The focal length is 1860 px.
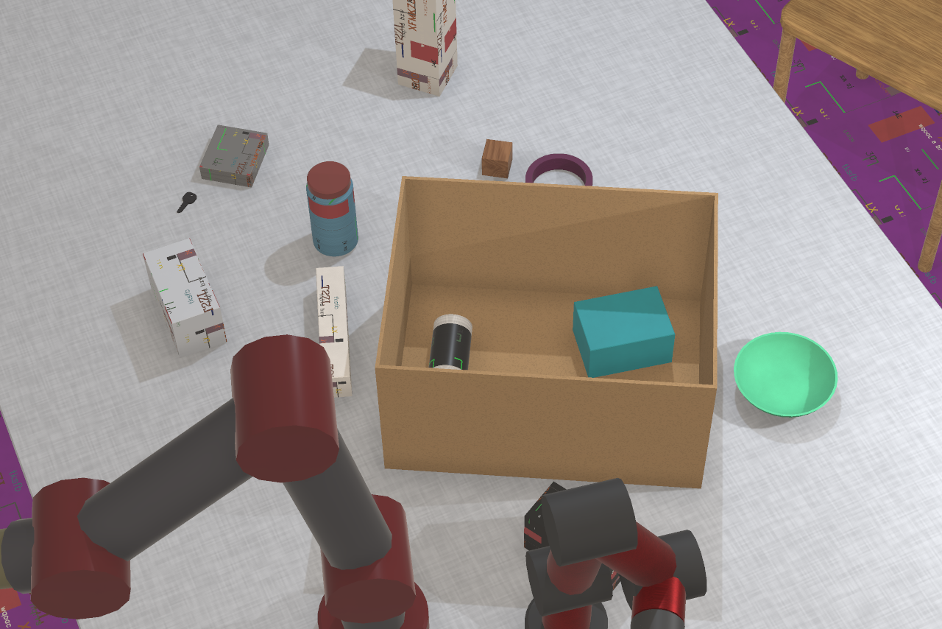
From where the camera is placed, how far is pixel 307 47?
9.256 feet

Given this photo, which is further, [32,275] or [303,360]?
[32,275]

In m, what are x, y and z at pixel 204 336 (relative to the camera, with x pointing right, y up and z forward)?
(-0.351, -0.029, 2.460)

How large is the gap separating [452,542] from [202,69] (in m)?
0.90

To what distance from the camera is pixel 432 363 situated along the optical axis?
240.8 cm

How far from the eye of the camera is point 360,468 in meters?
2.37

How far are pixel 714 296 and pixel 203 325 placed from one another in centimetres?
67.4

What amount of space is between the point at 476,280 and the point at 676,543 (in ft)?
1.98

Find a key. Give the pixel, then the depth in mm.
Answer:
(187, 200), 2636 mm

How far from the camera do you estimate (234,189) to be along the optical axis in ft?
8.70

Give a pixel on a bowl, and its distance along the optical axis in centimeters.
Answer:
[785, 374], 243.9 centimeters

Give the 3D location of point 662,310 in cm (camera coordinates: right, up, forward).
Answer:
(25.0, 0.5, 242.7)

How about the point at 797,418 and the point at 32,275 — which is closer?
the point at 797,418

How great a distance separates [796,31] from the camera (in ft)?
11.47

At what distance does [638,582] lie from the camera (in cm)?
201.0

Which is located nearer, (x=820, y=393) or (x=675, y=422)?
(x=675, y=422)

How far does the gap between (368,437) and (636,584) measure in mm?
503

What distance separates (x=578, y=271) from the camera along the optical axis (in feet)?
8.16

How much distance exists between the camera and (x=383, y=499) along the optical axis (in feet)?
6.88
